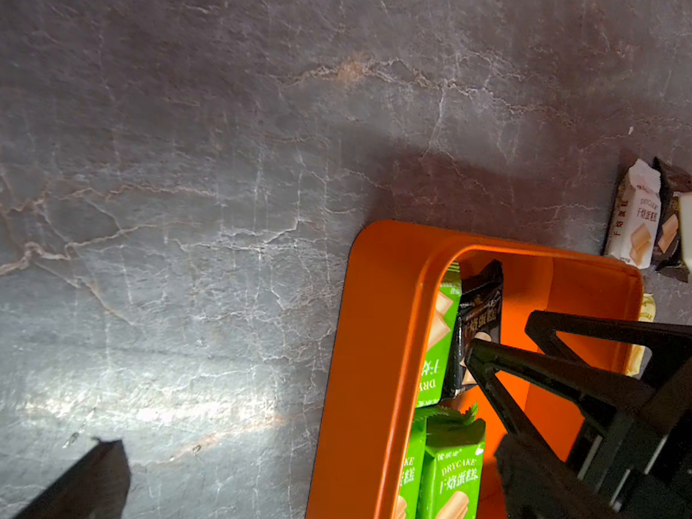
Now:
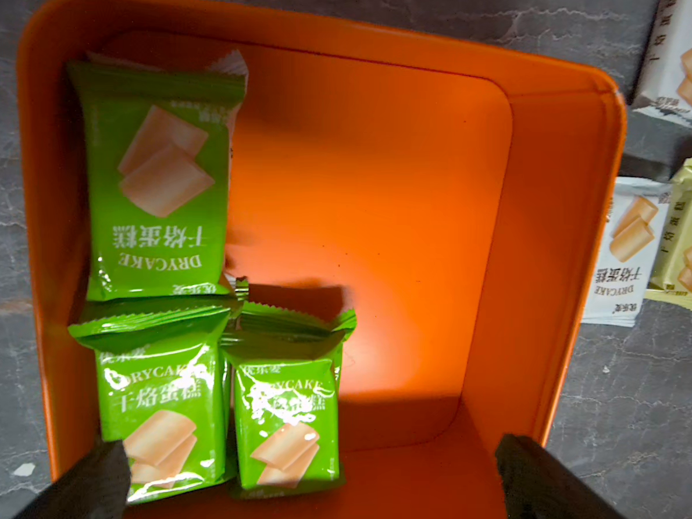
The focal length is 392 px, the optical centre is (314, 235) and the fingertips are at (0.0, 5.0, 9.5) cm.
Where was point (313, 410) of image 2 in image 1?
[467, 481]
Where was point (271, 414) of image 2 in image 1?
[448, 488]
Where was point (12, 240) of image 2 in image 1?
[279, 370]
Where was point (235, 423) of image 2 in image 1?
[426, 500]
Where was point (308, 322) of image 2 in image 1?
[455, 415]
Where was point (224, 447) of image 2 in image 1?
out of view
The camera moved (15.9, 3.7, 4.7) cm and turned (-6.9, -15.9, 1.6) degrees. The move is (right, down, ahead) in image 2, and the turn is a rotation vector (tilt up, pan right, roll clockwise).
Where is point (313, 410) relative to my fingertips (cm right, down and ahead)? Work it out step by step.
Match in image 1: (467, 481)
Lens distortion: small
Without the rotation = (467, 481) rotated by (6.9, 15.9, -1.6) degrees = (602, 447)
Shift in x = 602 - 313 = 289 px
Pixels from centre = 602 - 314 = 288 px
Depth = (focal length * move right - pixels from centre * move ahead) / shift = (392 * 15.9 - 288 * 4.7) / 289 = (6232.8 - 1353.6) / 289 = 4879.2 / 289 = 16.9 cm
Right of the camera ≈ -0.1 cm
Down from the camera ≈ 7.0 cm
Offset = (right, down, depth) - fingertips = (-0.1, 7.0, 16.9) - (0.0, 5.0, 9.5) = (-0.1, 2.0, 7.4) cm
Would the fingertips close on that exact spot? no
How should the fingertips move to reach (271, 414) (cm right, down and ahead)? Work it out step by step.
Match in image 1: (448, 488)
Lens distortion: small
Without the rotation = (448, 488) rotated by (6.9, 15.9, -1.6) degrees = (578, 451)
Shift in x = 578 - 271 = 307 px
Pixels from centre = 578 - 314 = 264 px
Depth = (focal length * move right - pixels from centre * move ahead) / shift = (392 * 15.9 - 264 * 4.7) / 307 = (6232.8 - 1240.8) / 307 = 4992 / 307 = 16.3 cm
Right of the camera ≈ -1.8 cm
Down from the camera ≈ 7.0 cm
Offset = (right, down, depth) - fingertips = (-1.8, 7.0, 16.3) - (0.0, 5.0, 9.5) = (-1.8, 2.0, 6.8) cm
Would the fingertips close on that exact spot? no
